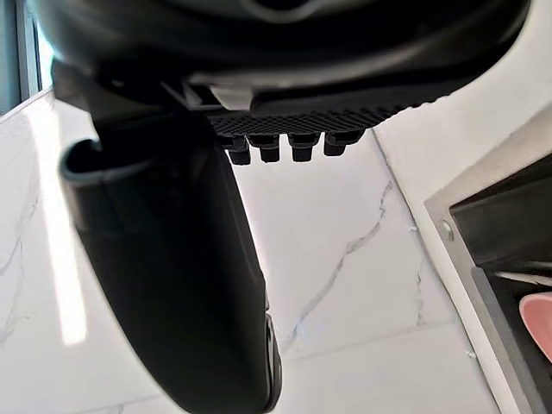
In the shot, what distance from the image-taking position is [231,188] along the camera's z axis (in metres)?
0.06

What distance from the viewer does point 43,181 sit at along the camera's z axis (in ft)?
2.40

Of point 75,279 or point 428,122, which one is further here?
point 75,279

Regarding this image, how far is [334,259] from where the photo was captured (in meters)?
0.47

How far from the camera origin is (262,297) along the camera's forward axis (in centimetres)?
7.6

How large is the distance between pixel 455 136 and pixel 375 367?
1.242ft

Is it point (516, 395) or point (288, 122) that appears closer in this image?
point (288, 122)

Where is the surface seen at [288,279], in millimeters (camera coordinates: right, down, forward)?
(15, 127, 489)

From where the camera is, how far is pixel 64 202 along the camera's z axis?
0.70 meters

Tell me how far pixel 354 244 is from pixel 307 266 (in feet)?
0.31

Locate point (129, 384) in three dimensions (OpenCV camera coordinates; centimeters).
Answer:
(-30.8, 35.3, 53.3)

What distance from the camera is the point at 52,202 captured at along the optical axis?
707mm

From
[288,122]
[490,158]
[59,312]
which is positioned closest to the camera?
[288,122]

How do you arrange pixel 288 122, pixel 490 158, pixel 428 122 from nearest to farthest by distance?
1. pixel 288 122
2. pixel 490 158
3. pixel 428 122

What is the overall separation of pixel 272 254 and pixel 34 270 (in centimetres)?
65.1

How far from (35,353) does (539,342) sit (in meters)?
0.95

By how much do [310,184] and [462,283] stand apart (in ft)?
0.94

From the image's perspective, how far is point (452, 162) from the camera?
26.3 cm

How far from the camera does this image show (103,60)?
0.05 meters

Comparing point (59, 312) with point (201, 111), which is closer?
point (201, 111)

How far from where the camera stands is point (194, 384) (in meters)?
0.07

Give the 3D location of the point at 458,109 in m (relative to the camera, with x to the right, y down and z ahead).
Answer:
(0.152, -0.087, 0.221)

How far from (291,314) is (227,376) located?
43.7 cm
